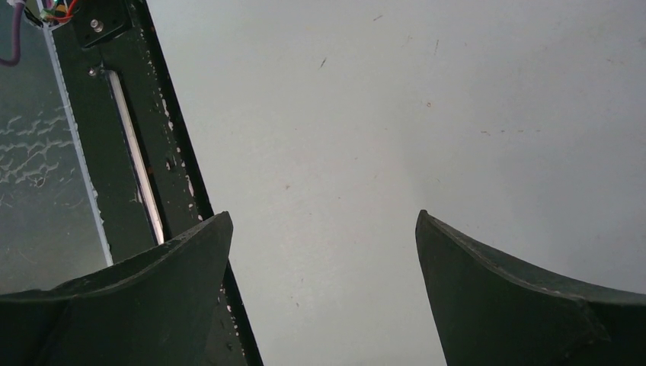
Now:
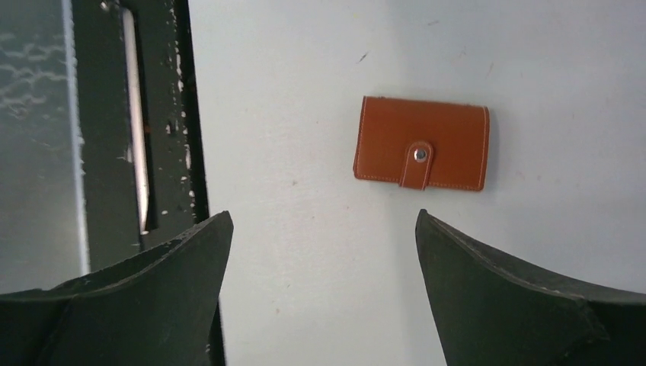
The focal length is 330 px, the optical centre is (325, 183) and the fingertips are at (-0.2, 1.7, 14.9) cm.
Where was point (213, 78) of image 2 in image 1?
[198, 112]
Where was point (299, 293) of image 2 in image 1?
[312, 284]
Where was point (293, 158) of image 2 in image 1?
[282, 166]
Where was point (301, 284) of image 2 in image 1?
[313, 275]
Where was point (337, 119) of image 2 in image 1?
[313, 121]
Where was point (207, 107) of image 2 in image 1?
[197, 138]
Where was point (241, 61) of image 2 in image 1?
[219, 91]
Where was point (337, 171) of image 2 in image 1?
[323, 167]
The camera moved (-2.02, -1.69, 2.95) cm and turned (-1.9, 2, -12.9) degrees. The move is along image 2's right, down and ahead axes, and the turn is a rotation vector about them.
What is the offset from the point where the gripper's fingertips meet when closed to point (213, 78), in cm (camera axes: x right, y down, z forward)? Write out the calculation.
Same point in image 1: (198, 112)
Lens distortion: small
With the camera's turn undone = (198, 112) rotated by (1.9, -2, 12.9) degrees = (204, 71)
Parallax in x = 204 − 213 = -9 px, too small to triangulate
Depth ≈ 32.9 cm
Right of the camera = (x − centre x) × depth ÷ focal length = (213 − 325) × 32.9 ÷ 330 = -11.2 cm
Down from the camera = (y − centre y) × depth ÷ focal length = (78 − 183) × 32.9 ÷ 330 = -10.5 cm
Offset = (right, down, depth) − fingertips = (-11.2, -10.5, 32.9) − (-0.2, 1.7, 14.9) = (-11.0, -12.2, 18.0) cm
Would closing now pinch that exact spot? no
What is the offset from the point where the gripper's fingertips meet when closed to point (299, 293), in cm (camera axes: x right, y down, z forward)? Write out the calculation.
Same point in image 1: (312, 284)
Lens distortion: small
With the camera's turn undone = (312, 284) rotated by (1.9, -2, 12.9) degrees = (280, 266)
Parallax in y = 266 − 293 = -27 px
Pixels from centre = 266 − 183 = 83 px
Depth = (focal length × move down − pixels from centre × move ahead) ÷ parallax = (330 × (-1.69) − 83 × 2.95) ÷ (-27) = (-557.7 − 244.85) ÷ (-27) = -802.55 ÷ (-27) = 29.7 cm
Right of the camera = (x − centre x) × depth ÷ focal length = (299 − 325) × 29.7 ÷ 330 = -2.3 cm
Down from the camera = (y − centre y) × depth ÷ focal length = (293 − 183) × 29.7 ÷ 330 = 9.9 cm
Offset = (right, down, depth) − fingertips = (-2.3, 9.9, 29.7) − (-0.2, 1.7, 14.9) = (-2.1, 8.2, 14.8) cm
Would closing now pinch that exact spot? no
